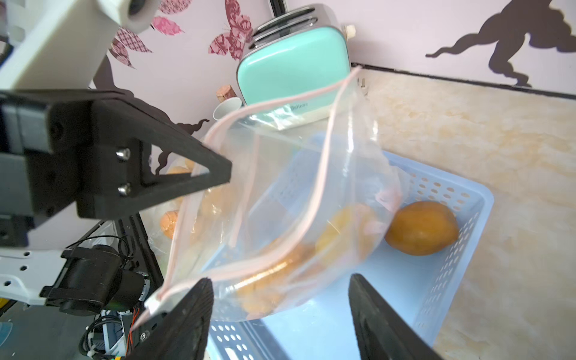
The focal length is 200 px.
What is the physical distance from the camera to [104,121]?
10.7 cm

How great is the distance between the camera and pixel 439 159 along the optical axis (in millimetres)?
355

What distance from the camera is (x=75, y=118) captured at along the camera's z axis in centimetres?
9.6

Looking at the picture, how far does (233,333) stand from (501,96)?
1.984 feet

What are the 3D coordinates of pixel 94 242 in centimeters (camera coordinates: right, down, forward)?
(-50.2, 17.6, 54.3)

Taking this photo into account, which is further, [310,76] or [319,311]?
[310,76]

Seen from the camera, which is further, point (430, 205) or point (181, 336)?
point (430, 205)

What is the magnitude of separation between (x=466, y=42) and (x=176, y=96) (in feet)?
2.355

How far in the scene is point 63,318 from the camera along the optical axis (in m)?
0.434

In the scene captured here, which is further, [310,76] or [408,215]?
[310,76]

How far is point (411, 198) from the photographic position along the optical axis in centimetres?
31.7

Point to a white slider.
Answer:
(155, 304)

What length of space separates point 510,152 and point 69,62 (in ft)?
1.733

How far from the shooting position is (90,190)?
0.117m

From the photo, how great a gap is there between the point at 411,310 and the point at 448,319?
39 mm

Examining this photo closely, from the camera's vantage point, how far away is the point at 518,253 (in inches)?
10.01

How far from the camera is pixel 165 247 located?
1.499 feet

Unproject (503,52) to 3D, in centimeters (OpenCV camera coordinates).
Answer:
(43.4, -21.9, 39.1)
